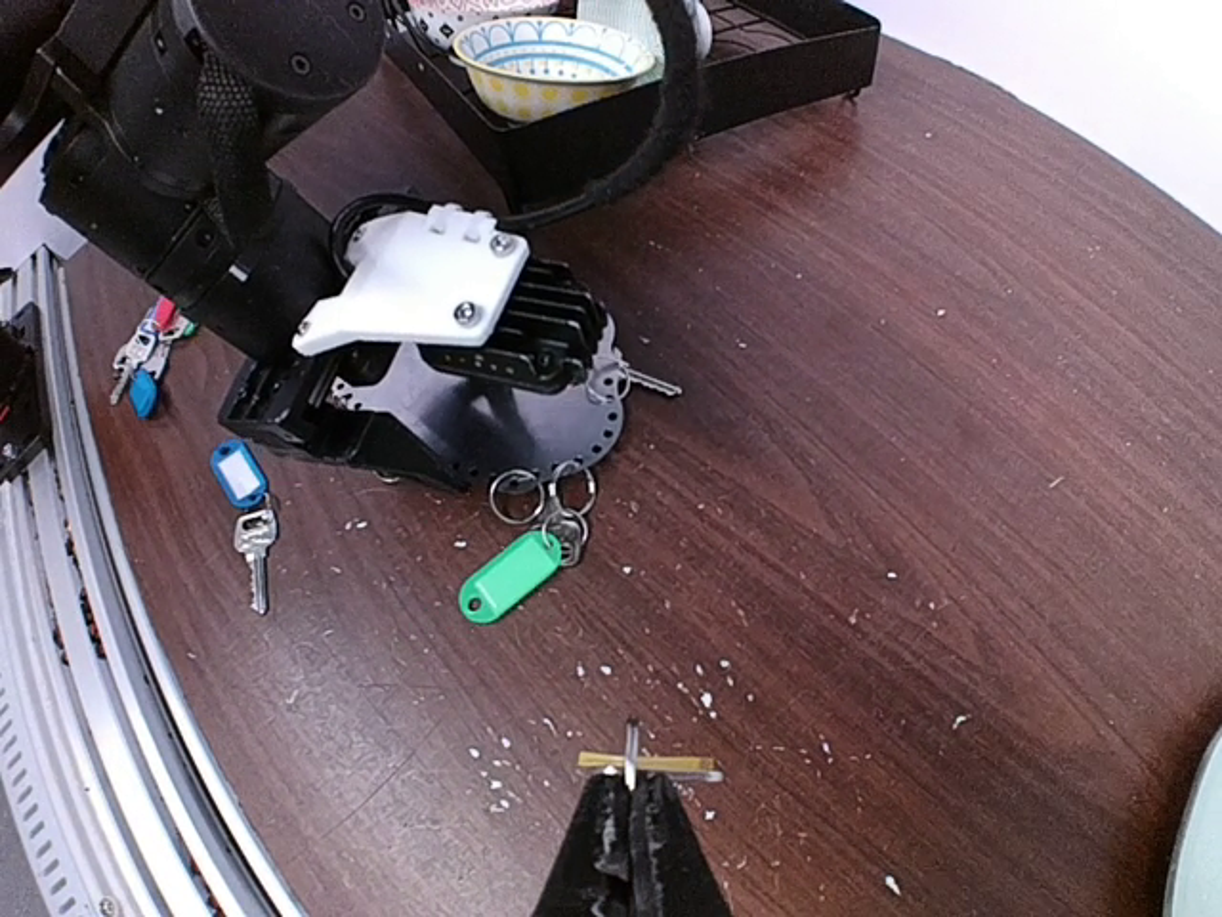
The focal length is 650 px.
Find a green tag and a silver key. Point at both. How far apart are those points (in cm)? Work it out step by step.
Green tag: pixel (506, 581), depth: about 25.8 cm
Silver key: pixel (256, 533), depth: about 28.0 cm
Offset across the image: about 13.1 cm
Depth offset = 28.0 - 25.8 = 2.2 cm
Total distance = sqrt(offset across the image^2 + depth offset^2) = sqrt(13.1^2 + 2.2^2) = 13.3 cm
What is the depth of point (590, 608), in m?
0.253
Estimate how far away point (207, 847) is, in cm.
20.8
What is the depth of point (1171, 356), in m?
0.286
